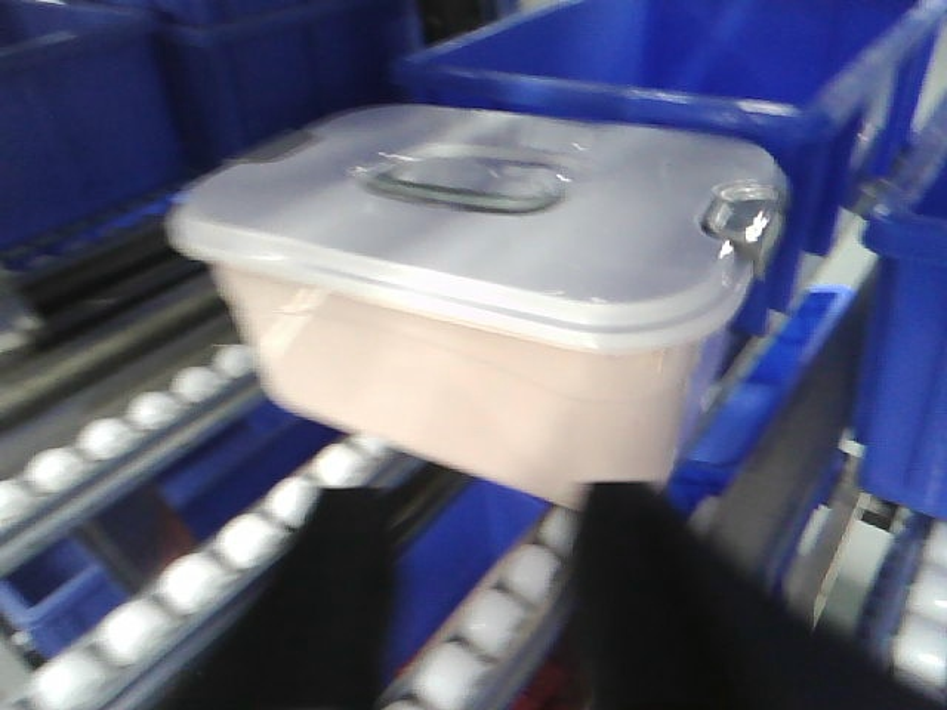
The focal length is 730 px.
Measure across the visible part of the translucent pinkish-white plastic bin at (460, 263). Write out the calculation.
Actual size ~ 23.3 cm
Endpoints: (397, 444), (512, 115)
Apparent size = sqrt((512 - 397)**2 + (444 - 115)**2) = 349 px
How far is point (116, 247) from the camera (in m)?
0.606
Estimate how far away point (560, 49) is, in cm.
74.8
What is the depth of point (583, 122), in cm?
48.0
